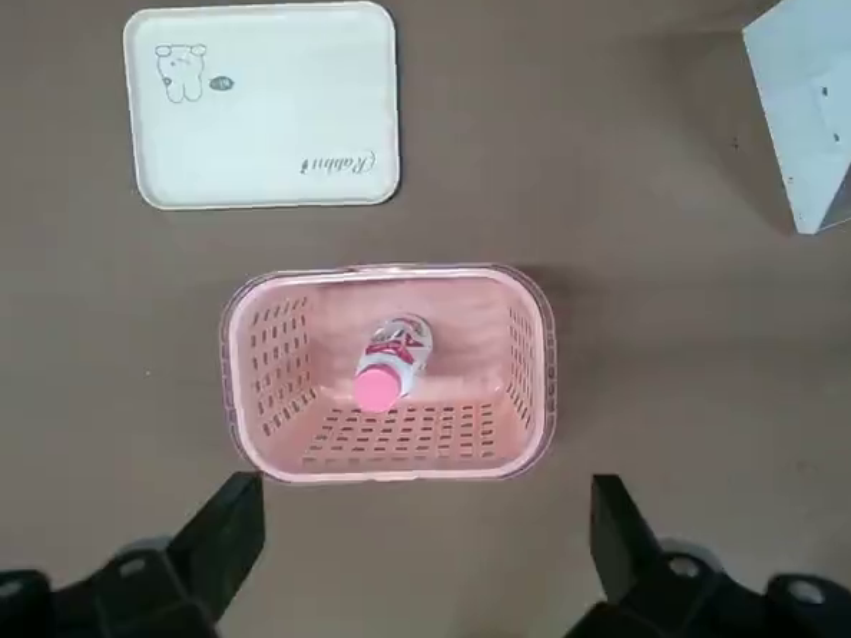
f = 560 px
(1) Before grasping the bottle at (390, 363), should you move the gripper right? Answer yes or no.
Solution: No.
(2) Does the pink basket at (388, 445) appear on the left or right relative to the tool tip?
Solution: Left.
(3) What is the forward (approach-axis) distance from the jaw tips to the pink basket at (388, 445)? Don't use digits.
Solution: Forty centimetres.
